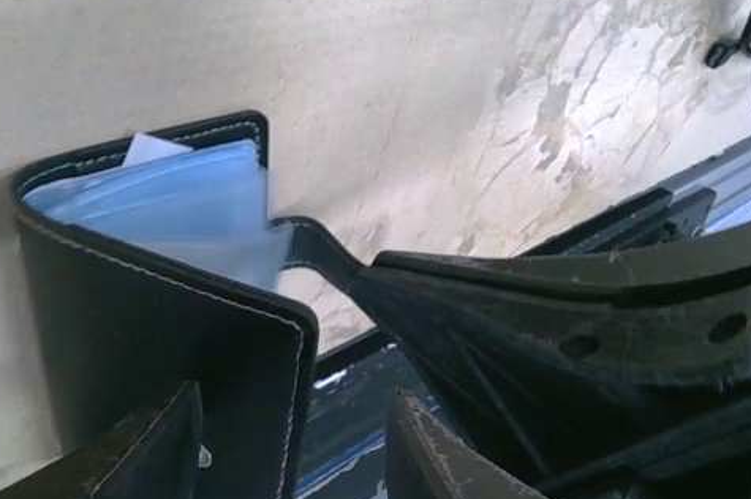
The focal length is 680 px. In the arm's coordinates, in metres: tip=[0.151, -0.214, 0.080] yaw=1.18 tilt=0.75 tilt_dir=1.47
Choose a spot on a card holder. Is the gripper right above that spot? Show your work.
Card holder: pixel (150, 324)
Going straight down, the gripper lands at: (290, 398)
Offset right in the picture ≈ -0.018 m
Offset up in the picture ≈ 0.014 m
Picture right, in the arm's axes = (cos(yaw), sin(yaw)) = (cos(1.18), sin(1.18)) = (0.381, 0.925)
Picture up, in the arm's axes = (-sin(yaw), cos(yaw)) = (-0.925, 0.381)
Move = offset right × picture right + offset up × picture up = -0.018 × (0.381, 0.925) + 0.014 × (-0.925, 0.381) = (-0.020, -0.011) m
Target = tip + move = (0.151, -0.214) + (-0.020, -0.011) = (0.131, -0.225) m
Length of the move = √((-0.020)² + (-0.011)²) = 0.023 m
Lined up (within 0.02 m)? 0.023 ≥ 0.02, so no
